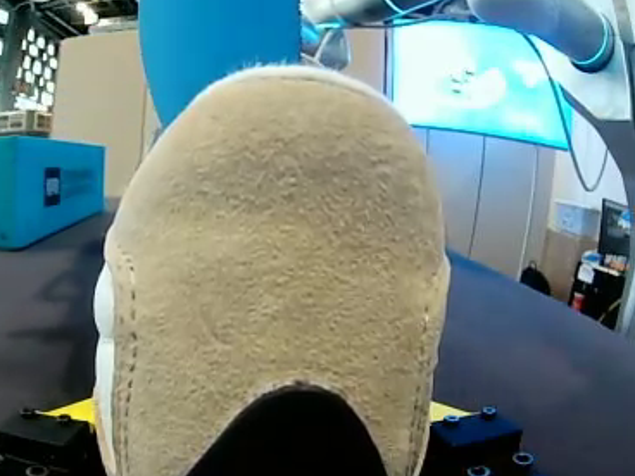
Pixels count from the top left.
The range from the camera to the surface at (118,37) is 80.7 in.
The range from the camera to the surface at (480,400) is 6.9 in.
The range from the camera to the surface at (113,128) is 86.2 in.
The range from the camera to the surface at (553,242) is 100.0 in.
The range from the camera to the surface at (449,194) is 96.1 in.
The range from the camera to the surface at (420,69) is 73.4 in.
